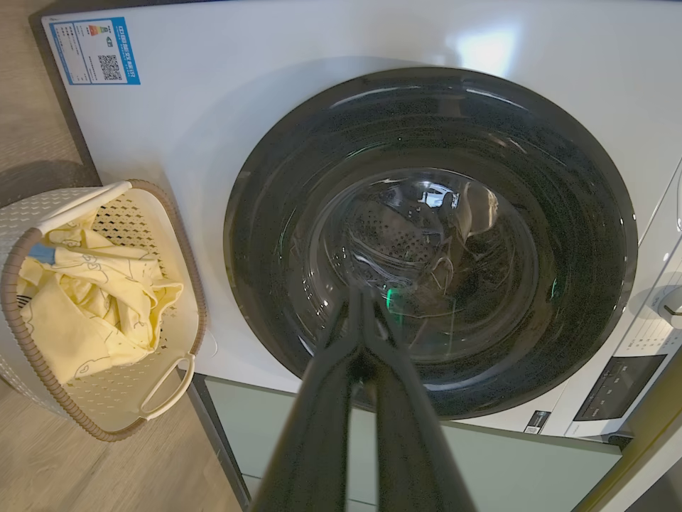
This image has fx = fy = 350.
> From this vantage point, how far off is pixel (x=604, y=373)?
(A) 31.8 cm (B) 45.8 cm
B
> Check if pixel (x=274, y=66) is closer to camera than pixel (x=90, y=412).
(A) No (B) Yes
B
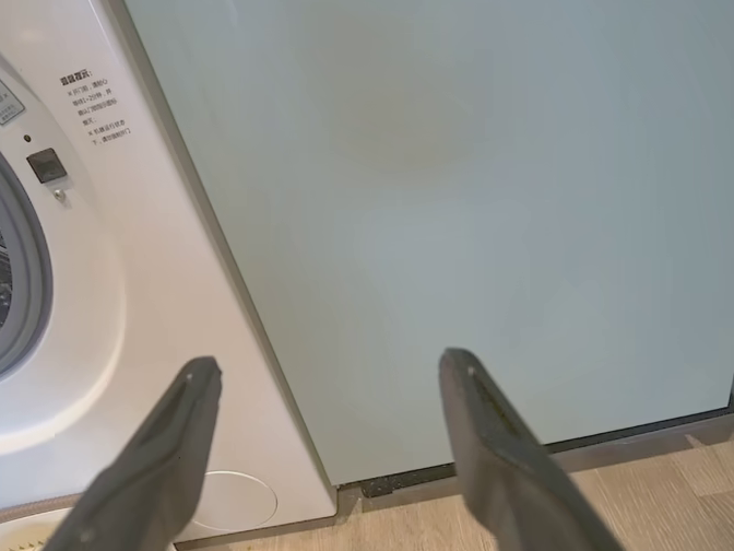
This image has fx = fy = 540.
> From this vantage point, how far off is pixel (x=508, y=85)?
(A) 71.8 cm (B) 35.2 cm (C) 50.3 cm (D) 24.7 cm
B
